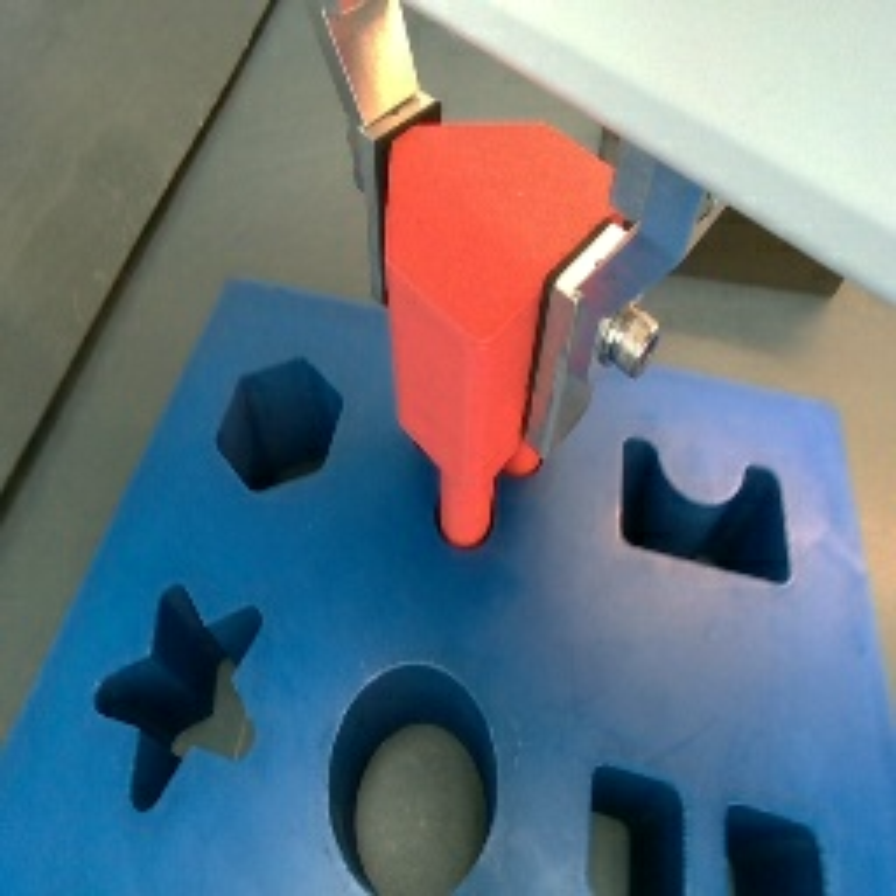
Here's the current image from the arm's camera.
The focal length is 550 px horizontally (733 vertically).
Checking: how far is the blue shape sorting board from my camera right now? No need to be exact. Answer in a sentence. The depth of the blue shape sorting board is 15 centimeters.
